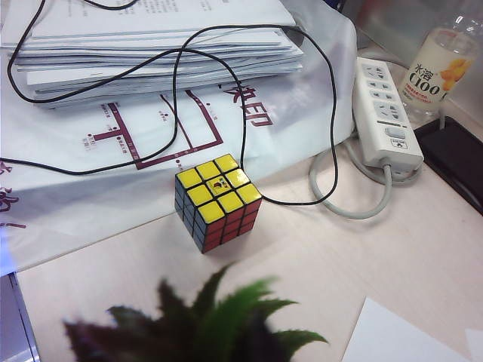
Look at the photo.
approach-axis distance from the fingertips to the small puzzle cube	173 mm
